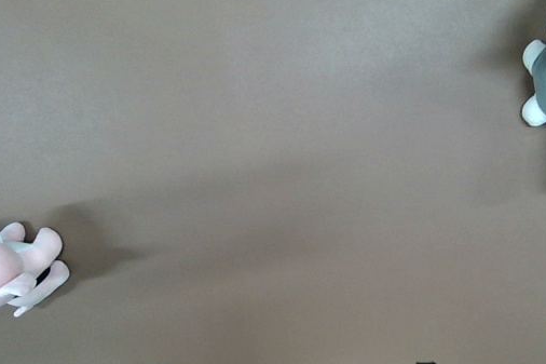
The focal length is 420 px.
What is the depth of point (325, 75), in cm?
56.8
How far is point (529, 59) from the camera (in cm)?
54.5
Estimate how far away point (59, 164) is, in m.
0.60
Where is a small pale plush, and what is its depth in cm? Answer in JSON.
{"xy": [10, 265], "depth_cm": 52.9}
